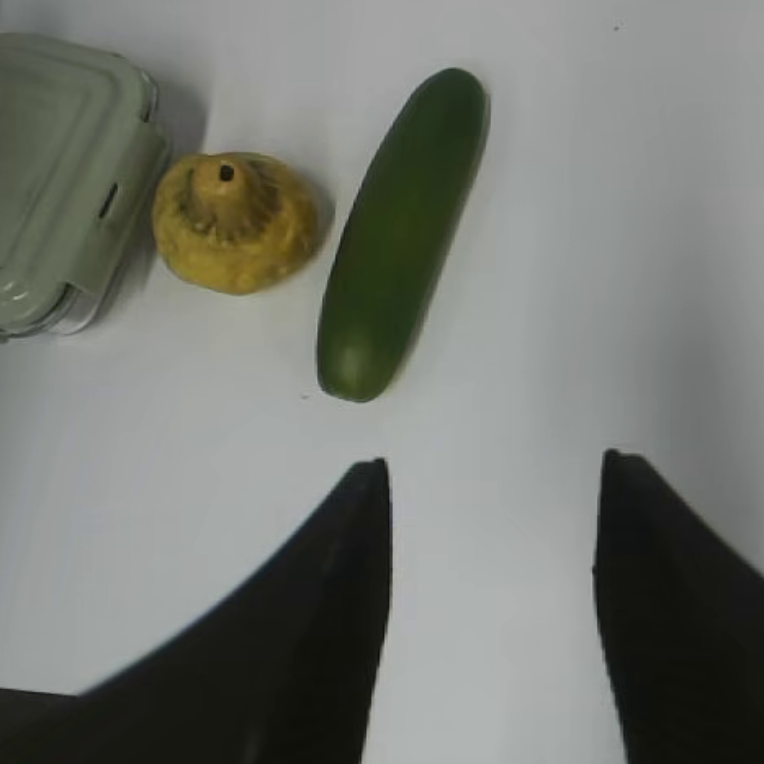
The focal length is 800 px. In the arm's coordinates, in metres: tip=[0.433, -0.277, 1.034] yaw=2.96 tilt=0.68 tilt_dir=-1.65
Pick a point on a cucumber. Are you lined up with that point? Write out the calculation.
Cucumber: pixel (399, 228)
Where the gripper would land, going straight down: (530, 535)
Gap right in the picture ≈ -0.057 m
Gap up in the picture ≈ 0.140 m
Picture right, in the arm's axes = (cos(yaw), sin(yaw)) = (cos(2.96), sin(2.96)) = (-0.984, 0.181)
Picture up, in the arm's axes = (-sin(yaw), cos(yaw)) = (-0.181, -0.984)
Move = gap right · picture right + gap up · picture up = -0.057 · (-0.984, 0.181) + 0.140 · (-0.181, -0.984) = (0.031, -0.148) m
Target = tip + move = (0.433, -0.277) + (0.031, -0.148) = (0.464, -0.425) m
Length of the move = √(0.031² + (-0.148)²) = 0.151 m
Lined up (within 0.02 m)? 0.151 ≥ 0.02, so no
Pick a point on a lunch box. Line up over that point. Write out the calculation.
Lunch box: pixel (46, 174)
Where the gripper would land, going straight down: (530, 535)
Gap right in the picture ≈ -0.221 m
Gap up in the picture ≈ 0.168 m
Picture right, in the arm's axes = (cos(yaw), sin(yaw)) = (cos(2.96), sin(2.96)) = (-0.984, 0.181)
Picture up, in the arm's axes = (-sin(yaw), cos(yaw)) = (-0.181, -0.984)
Move = gap right · picture right + gap up · picture up = -0.221 · (-0.984, 0.181) + 0.168 · (-0.181, -0.984) = (0.187, -0.205) m
Target = tip + move = (0.433, -0.277) + (0.187, -0.205) = (0.620, -0.482) m
Length of the move = √(0.187² + (-0.205)²) = 0.277 m
Already lined up (within 0.02 m)? 0.277 ≥ 0.02, so no
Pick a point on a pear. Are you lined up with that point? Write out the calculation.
Pear: pixel (238, 224)
Where the gripper would land, going straight down: (530, 535)
Gap right in the picture ≈ -0.126 m
Gap up in the picture ≈ 0.136 m
Picture right, in the arm's axes = (cos(yaw), sin(yaw)) = (cos(2.96), sin(2.96)) = (-0.984, 0.181)
Picture up, in the arm's axes = (-sin(yaw), cos(yaw)) = (-0.181, -0.984)
Move = gap right · picture right + gap up · picture up = -0.126 · (-0.984, 0.181) + 0.136 · (-0.181, -0.984) = (0.099, -0.157) m
Target = tip + move = (0.433, -0.277) + (0.099, -0.157) = (0.532, -0.434) m
Length of the move = √(0.099² + (-0.157)²) = 0.186 m
Lined up (within 0.02 m)? 0.186 ≥ 0.02, so no
